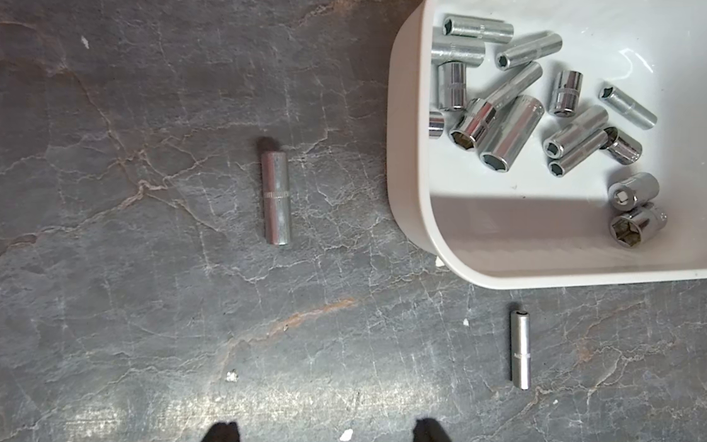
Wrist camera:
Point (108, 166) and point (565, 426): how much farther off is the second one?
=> Approximately 11.6 cm.
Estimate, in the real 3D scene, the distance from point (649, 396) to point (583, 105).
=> Approximately 21.9 cm.
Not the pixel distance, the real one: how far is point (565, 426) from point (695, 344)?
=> Approximately 14.0 cm.
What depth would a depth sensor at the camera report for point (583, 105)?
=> Approximately 31.3 cm.
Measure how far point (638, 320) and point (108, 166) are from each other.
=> Approximately 38.3 cm.
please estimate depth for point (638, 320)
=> Approximately 34.6 cm.
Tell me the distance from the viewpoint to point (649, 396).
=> Approximately 35.4 cm.
